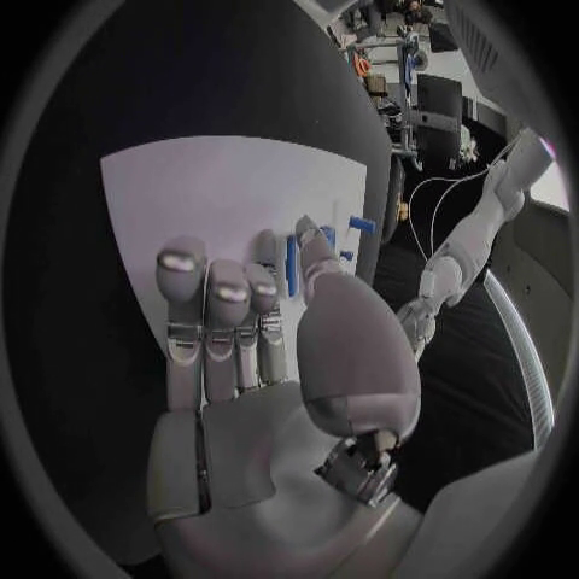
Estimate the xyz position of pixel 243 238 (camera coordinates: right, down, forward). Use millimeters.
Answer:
(-31, -30, 115)

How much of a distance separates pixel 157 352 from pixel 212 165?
10.6cm

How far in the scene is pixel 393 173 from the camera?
3.401 ft

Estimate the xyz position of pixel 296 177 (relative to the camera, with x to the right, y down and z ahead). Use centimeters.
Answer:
(1.1, -8.1, 13.6)

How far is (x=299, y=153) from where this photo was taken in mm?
130

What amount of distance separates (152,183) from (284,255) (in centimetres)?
11.6

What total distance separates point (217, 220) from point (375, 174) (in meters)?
0.422

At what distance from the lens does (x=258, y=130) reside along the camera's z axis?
97 millimetres

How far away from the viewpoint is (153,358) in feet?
0.285

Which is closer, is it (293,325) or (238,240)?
(238,240)

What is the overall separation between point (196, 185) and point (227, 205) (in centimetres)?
2.4

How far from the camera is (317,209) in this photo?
0.569ft

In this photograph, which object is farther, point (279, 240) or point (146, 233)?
point (279, 240)

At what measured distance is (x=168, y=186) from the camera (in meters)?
0.068

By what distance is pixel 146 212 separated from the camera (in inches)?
2.48

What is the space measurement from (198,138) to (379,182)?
0.486 metres

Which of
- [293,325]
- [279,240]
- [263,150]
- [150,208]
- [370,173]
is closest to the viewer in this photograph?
[150,208]

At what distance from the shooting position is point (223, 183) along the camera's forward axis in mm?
91

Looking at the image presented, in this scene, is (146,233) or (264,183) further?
(264,183)

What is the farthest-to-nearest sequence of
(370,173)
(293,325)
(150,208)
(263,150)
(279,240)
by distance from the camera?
(370,173) > (293,325) > (279,240) > (263,150) > (150,208)

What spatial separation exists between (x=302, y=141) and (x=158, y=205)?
13.2 centimetres

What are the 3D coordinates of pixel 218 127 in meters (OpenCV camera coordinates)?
(-0.041, -0.080, 0.076)

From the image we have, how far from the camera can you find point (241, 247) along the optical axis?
117mm
